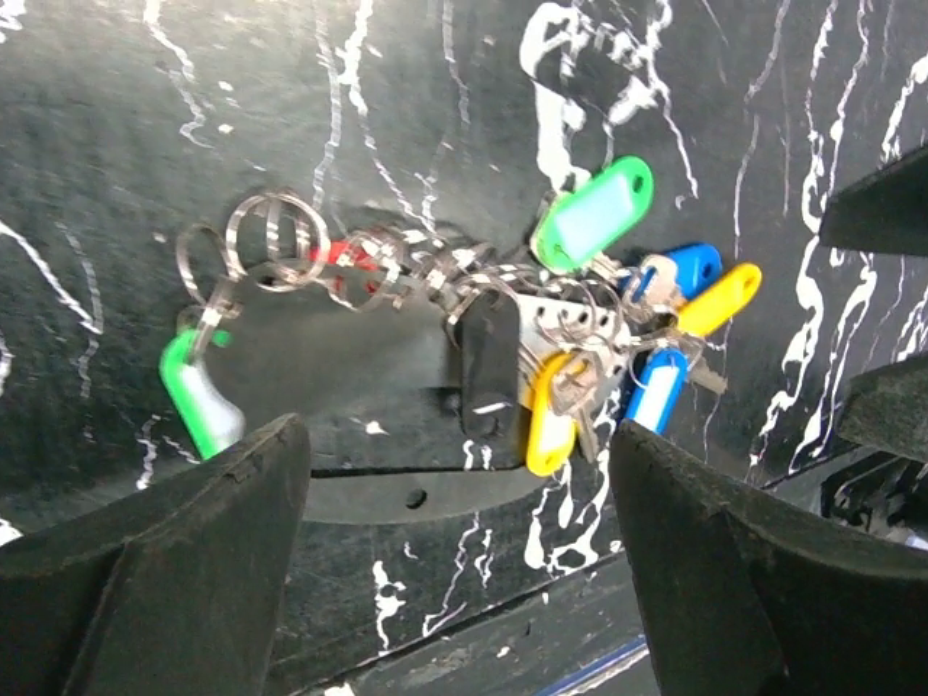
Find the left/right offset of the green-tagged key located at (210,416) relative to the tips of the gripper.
Left 6.4 centimeters.
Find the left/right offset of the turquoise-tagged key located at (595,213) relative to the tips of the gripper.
Right 4.3 centimeters.
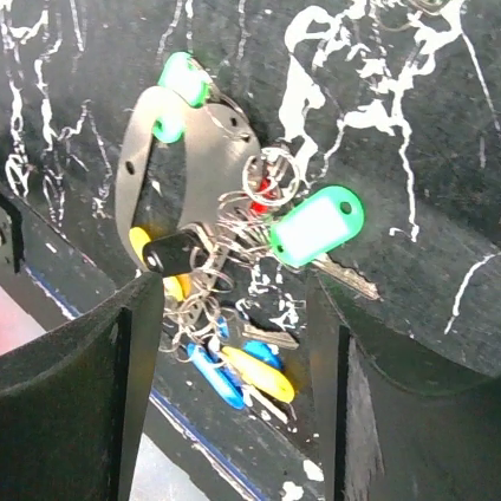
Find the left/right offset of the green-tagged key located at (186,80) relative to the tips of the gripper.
Left 2.2 centimeters.
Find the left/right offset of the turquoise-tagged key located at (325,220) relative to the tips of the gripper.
Right 3.5 centimeters.
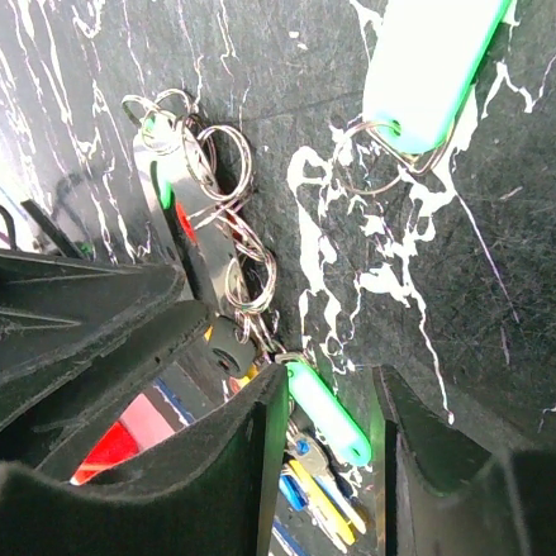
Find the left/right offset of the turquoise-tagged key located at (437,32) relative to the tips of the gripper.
Right 2.3 centimeters.
